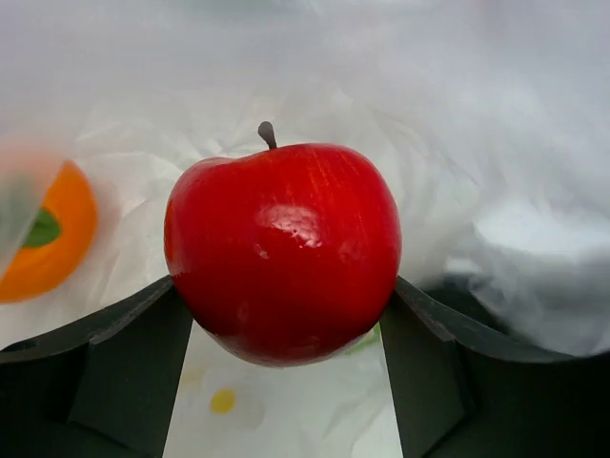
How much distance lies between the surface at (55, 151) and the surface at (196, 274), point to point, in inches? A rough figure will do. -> 8
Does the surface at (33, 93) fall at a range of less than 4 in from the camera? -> No.
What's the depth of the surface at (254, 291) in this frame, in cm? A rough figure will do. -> 10
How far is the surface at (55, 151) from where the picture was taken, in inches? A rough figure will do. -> 9
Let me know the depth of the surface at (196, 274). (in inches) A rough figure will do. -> 4
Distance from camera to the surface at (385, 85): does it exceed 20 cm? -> Yes.
